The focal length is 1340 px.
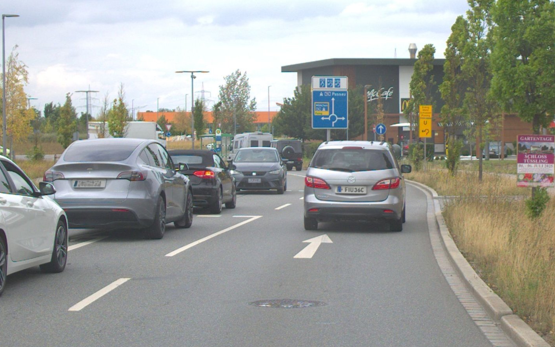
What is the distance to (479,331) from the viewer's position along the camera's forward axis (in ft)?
36.5

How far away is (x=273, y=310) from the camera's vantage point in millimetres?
12410

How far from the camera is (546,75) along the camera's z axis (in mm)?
21350

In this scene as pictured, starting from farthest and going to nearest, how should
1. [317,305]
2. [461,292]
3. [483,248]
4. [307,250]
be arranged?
[307,250], [483,248], [461,292], [317,305]

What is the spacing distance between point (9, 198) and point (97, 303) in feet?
5.07

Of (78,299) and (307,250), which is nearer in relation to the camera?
(78,299)

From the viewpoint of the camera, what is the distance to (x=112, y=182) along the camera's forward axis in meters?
20.7

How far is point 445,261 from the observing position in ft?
58.4

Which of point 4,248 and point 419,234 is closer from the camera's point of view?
point 4,248

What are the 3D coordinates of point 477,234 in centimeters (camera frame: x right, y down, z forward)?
(282, 86, 1896)

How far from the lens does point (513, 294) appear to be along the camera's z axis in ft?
42.6

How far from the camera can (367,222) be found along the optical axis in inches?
919

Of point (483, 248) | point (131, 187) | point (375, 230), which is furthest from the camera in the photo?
point (375, 230)

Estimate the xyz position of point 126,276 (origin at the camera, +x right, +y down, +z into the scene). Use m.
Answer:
(-1.76, 1.19, 15.72)

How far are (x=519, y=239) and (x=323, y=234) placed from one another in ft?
23.7

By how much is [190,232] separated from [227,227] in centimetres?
171

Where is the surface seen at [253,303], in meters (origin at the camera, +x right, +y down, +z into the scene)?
(-0.23, 1.23, 12.89)

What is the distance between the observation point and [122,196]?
810 inches

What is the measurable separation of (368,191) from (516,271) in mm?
8393

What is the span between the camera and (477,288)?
46.4 feet

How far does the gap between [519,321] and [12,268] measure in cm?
505

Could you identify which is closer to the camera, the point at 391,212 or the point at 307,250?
the point at 307,250

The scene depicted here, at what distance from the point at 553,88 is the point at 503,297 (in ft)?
31.6
